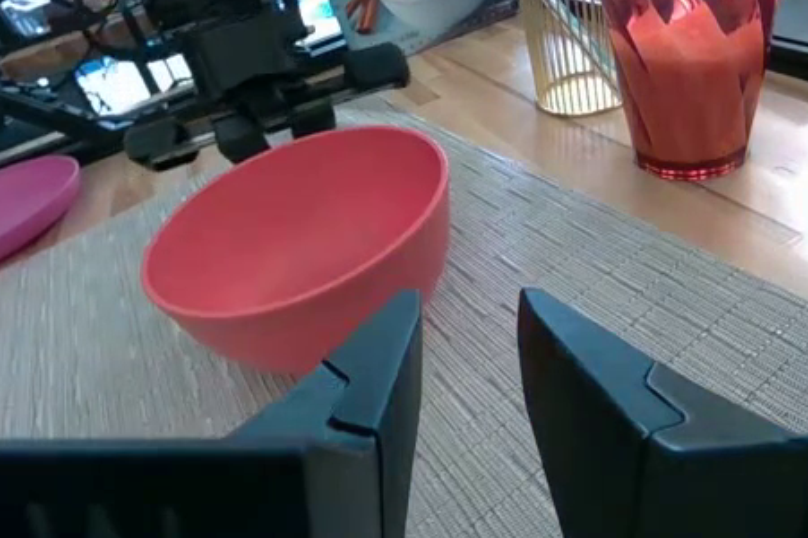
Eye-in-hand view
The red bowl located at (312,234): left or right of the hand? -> Left
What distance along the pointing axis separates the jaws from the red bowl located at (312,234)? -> 217 mm
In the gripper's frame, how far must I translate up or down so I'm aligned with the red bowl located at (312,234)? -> Down 66 mm
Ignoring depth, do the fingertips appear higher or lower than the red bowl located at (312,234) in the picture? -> Lower
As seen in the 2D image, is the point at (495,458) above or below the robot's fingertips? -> Below
